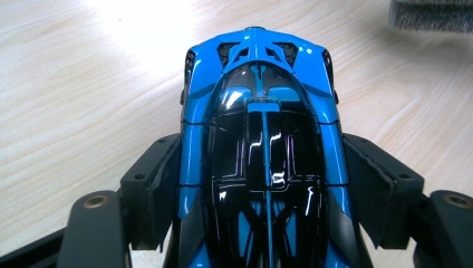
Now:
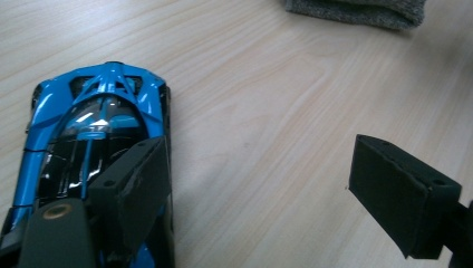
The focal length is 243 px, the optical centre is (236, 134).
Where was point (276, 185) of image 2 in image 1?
hidden
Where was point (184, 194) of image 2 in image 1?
hidden
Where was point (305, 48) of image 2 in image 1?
[392, 74]
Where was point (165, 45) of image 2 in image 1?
hidden
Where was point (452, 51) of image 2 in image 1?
out of view
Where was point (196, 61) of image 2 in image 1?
hidden
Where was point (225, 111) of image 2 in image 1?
hidden
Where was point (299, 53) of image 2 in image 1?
[386, 78]
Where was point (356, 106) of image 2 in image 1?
[450, 132]
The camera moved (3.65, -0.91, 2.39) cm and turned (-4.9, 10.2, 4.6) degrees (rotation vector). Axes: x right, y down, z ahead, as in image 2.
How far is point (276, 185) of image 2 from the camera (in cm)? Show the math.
Match in image 1: hidden, so can't triangulate
Depth ≈ 15.0 cm
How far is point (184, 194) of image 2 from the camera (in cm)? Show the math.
Match in image 1: hidden, so can't triangulate
Depth ≈ 13.8 cm
